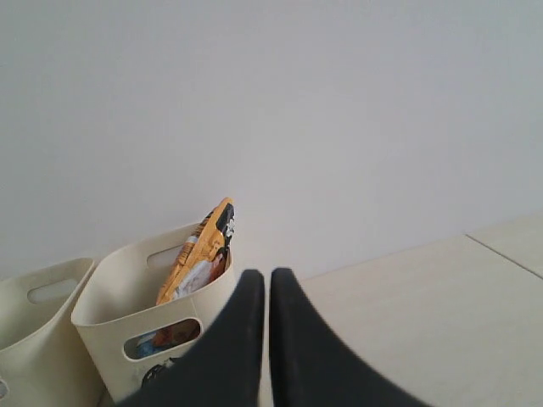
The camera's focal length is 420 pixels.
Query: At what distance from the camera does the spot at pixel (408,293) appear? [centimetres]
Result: About 57.0 cm from the camera.
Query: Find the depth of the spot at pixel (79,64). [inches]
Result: Around 22.3 in.
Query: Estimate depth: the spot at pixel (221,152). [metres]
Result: Around 0.617 m.
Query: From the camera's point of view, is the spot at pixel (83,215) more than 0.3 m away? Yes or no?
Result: yes
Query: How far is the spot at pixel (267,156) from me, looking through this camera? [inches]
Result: Looks like 24.6 in.
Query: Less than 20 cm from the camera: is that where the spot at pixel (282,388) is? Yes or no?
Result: yes
